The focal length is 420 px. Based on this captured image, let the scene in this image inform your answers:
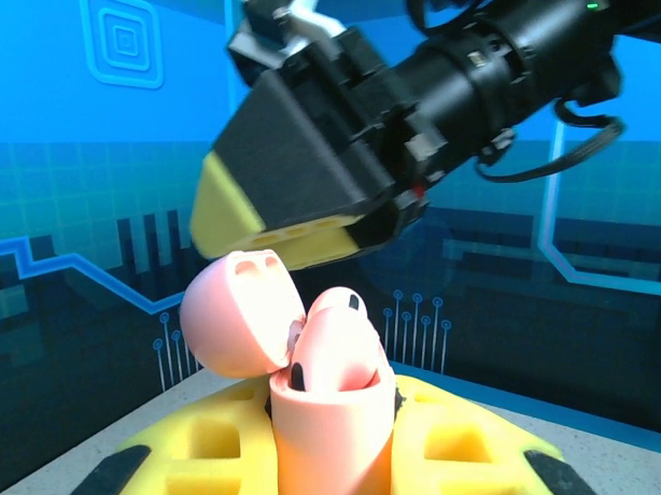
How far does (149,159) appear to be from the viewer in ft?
2.030

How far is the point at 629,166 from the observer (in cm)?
55.5

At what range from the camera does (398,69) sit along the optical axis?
0.182 meters

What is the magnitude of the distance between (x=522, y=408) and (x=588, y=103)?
0.575 meters

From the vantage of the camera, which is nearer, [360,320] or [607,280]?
[360,320]

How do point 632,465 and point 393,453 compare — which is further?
point 632,465

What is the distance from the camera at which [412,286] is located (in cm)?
75.0

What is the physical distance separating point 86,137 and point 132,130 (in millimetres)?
69

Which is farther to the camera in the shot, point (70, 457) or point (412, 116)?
point (70, 457)

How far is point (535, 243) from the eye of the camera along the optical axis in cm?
63.3

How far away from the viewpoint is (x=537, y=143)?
23.71 inches

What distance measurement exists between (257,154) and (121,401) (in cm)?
61.7

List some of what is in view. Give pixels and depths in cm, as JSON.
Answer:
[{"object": "case", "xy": [336, 433], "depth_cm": 6.0}]

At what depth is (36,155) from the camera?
48.8 centimetres

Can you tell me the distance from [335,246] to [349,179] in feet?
0.289

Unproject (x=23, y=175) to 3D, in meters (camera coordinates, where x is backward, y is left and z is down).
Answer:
(-0.478, 0.355, -0.083)

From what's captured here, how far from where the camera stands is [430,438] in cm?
6.8

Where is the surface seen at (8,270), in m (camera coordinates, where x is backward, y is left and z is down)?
(-0.475, 0.370, 0.027)
